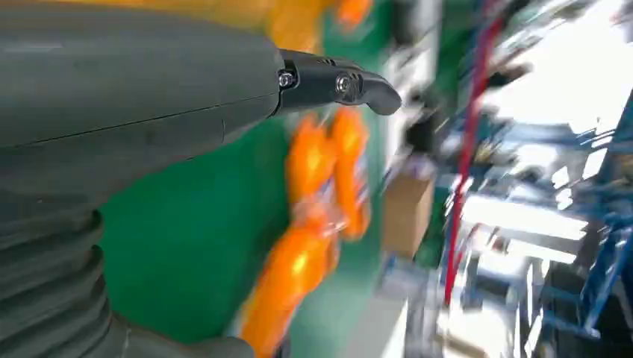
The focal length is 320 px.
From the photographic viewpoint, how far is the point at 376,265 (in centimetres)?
93.4

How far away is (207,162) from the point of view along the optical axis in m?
0.36

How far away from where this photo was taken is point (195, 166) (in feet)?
1.15

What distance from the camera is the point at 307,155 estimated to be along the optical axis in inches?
18.19
